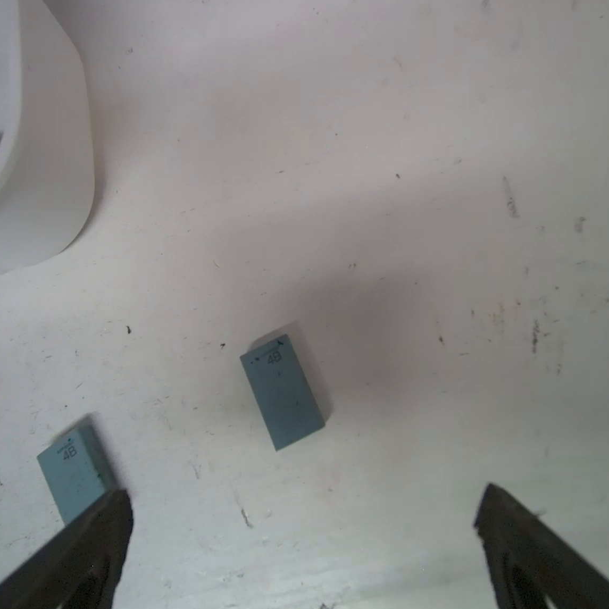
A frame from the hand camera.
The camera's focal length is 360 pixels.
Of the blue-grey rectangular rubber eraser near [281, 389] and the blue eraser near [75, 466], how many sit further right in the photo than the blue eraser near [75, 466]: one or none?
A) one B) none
A
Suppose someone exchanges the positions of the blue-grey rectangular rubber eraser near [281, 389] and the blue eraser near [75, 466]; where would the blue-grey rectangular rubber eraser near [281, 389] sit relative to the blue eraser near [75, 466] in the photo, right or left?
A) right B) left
B
